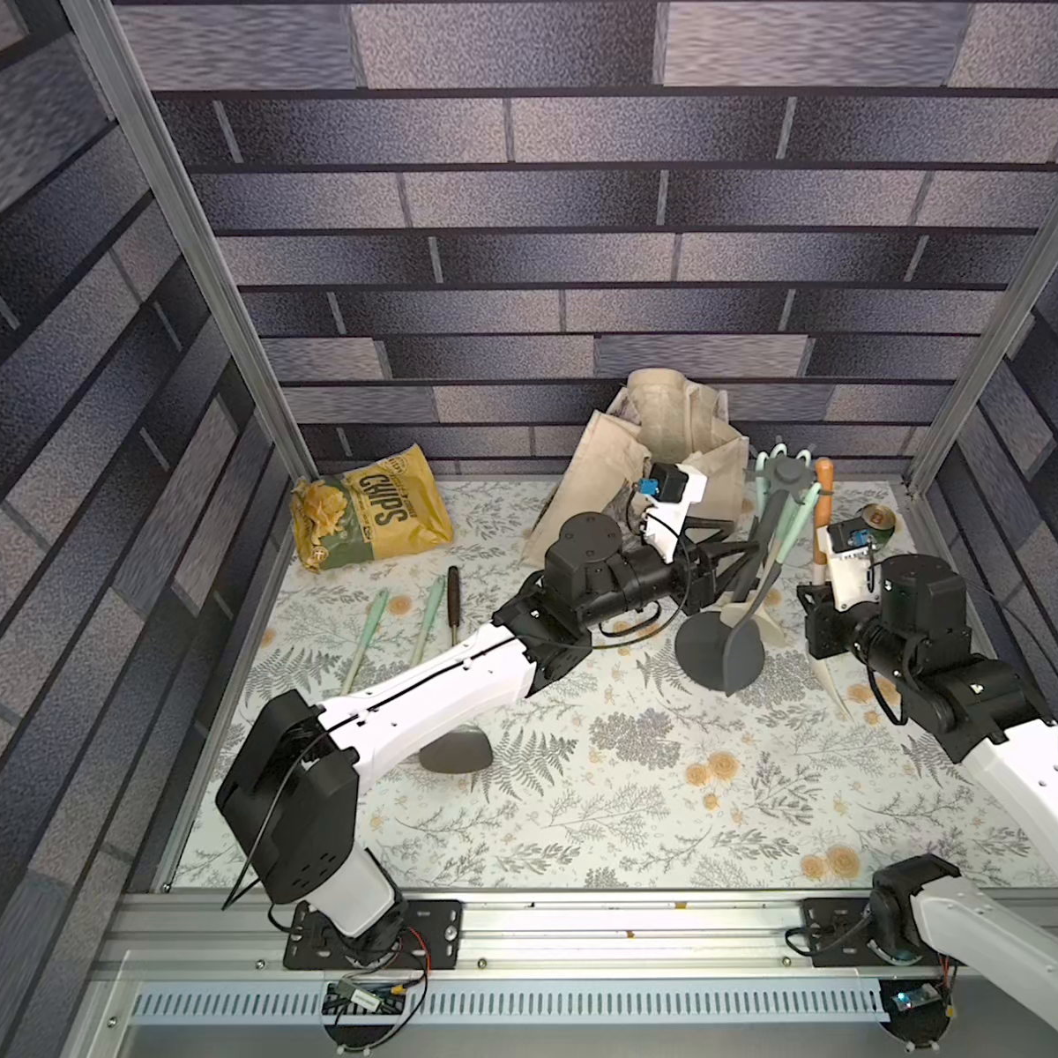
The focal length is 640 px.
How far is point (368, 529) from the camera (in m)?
1.06
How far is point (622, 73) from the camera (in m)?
0.77
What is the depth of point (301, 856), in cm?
43.5
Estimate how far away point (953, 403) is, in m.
1.11
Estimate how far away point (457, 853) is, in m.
0.82
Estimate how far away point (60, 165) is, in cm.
67.5
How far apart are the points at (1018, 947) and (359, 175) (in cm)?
110.2
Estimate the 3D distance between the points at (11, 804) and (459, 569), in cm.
62.9
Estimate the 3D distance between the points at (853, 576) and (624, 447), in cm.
37.9
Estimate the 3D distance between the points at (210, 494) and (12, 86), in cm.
50.2
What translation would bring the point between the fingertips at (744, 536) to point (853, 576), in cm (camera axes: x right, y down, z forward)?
10.7, 4.1, -2.2
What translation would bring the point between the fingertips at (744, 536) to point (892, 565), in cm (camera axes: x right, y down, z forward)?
11.1, 2.7, -9.9
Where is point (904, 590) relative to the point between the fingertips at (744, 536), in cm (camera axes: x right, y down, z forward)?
10.9, 4.8, -12.3
